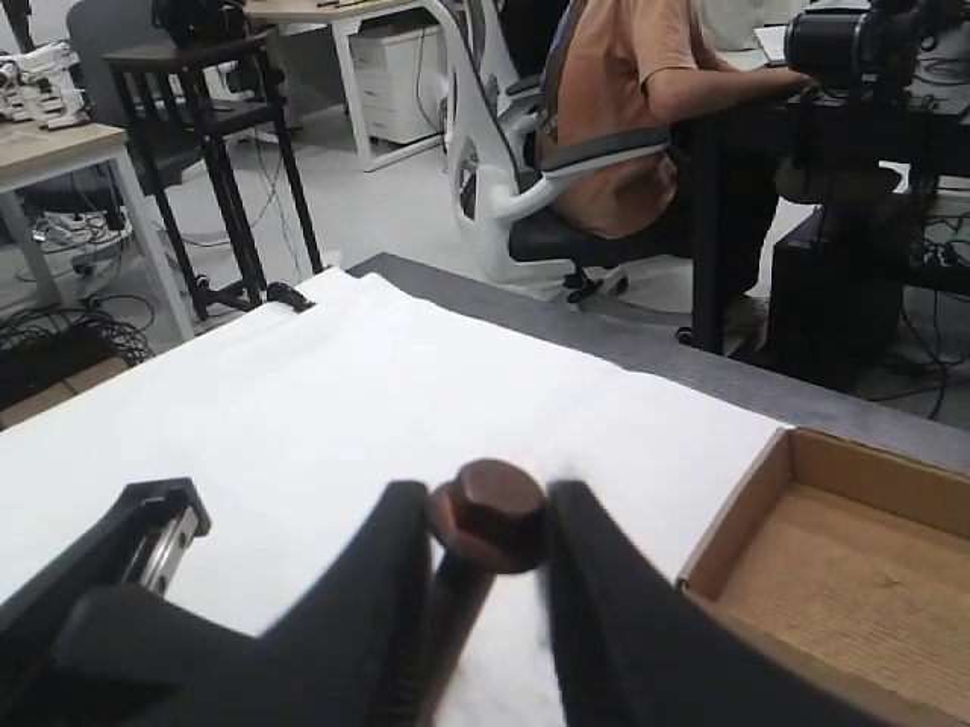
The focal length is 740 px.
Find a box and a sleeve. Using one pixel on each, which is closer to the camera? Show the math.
Box: at (834, 559), depth ~ 43.7 cm
Sleeve: at (661, 23), depth ~ 130.1 cm
Depths: 43.7 < 130.1
Closer to the camera: box
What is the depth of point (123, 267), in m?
2.76
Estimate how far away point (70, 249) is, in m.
2.94
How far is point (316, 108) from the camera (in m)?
4.11
